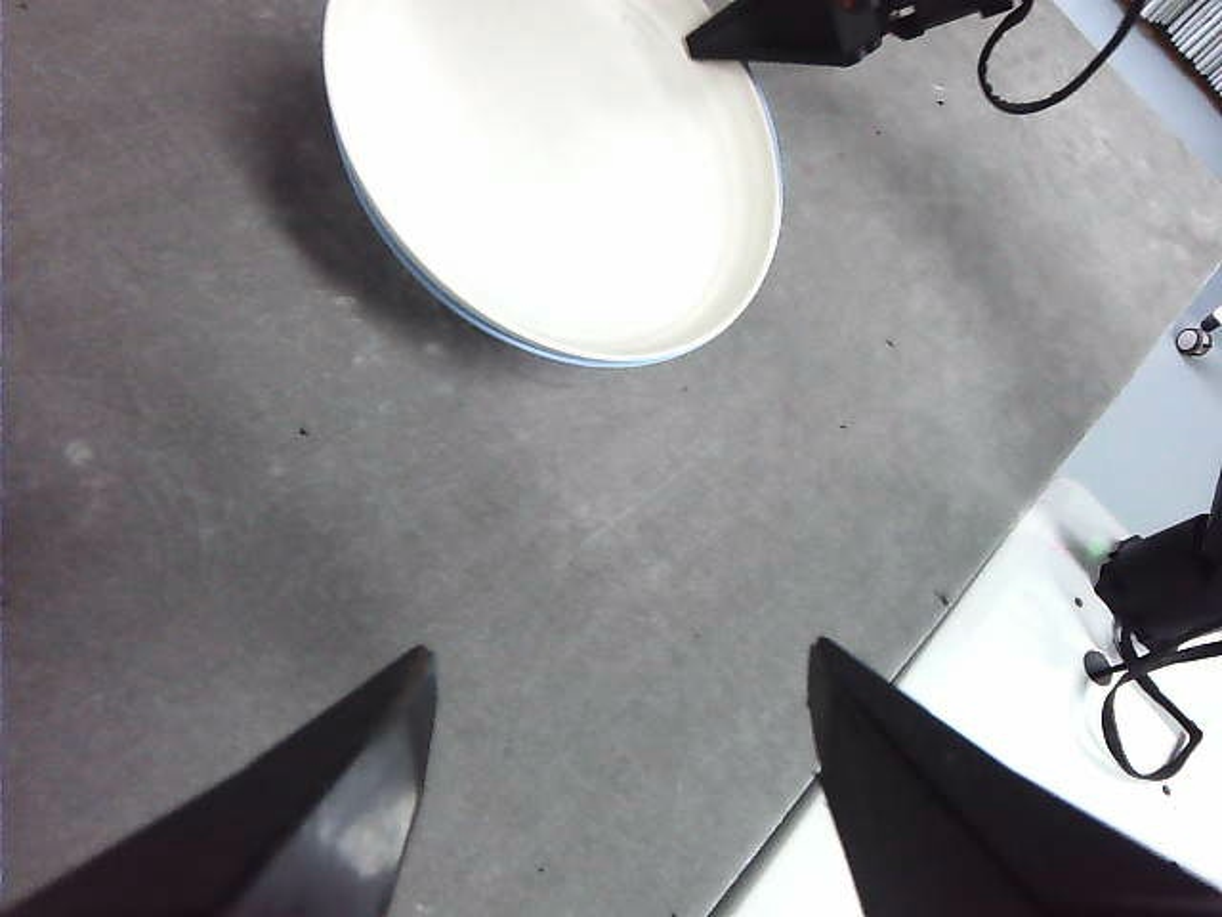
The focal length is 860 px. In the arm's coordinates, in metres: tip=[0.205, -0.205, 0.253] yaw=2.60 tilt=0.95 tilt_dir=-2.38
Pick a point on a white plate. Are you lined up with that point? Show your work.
White plate: pixel (556, 172)
Where the gripper would land if it went straight down: (402, 863)
Error right in the picture ≈ 0.025 m
Error up in the picture ≈ 0.301 m
Picture right, in the arm's axes = (cos(yaw), sin(yaw)) = (cos(2.60), sin(2.60)) = (-0.857, 0.516)
Picture up, in the arm's axes = (-sin(yaw), cos(yaw)) = (-0.516, -0.857)
Move = error right × picture right + error up × picture up = 0.025 × (-0.857, 0.516) + 0.301 × (-0.516, -0.857) = (-0.177, -0.245) m
Goal = tip + move = (0.205, -0.205) + (-0.177, -0.245) = (0.028, -0.450) m
Distance to move = √((-0.177)² + (-0.245)²) = 0.302 m
Lined up (within 0.02 m)? 0.302 ≥ 0.02, so no
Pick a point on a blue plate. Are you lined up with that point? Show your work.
Blue plate: pixel (455, 302)
Where the gripper would land if it went straight down: (402, 863)
Error right in the picture ≈ -0.015 m, after correcting for the viewing angle (in raw pixels, the point is right of the landing spot)
Error up in the picture ≈ 0.203 m
Picture right, in the arm's axes = (cos(yaw), sin(yaw)) = (cos(2.60), sin(2.60)) = (-0.857, 0.516)
Picture up, in the arm's axes = (-sin(yaw), cos(yaw)) = (-0.516, -0.857)
Move = error right × picture right + error up × picture up = -0.015 × (-0.857, 0.516) + 0.203 × (-0.516, -0.857) = (-0.092, -0.182) m
Goal = tip + move = (0.205, -0.205) + (-0.092, -0.182) = (0.113, -0.387) m
Distance to move = √((-0.092)² + (-0.182)²) = 0.204 m
Lined up (within 0.02 m)? 0.204 ≥ 0.02, so no
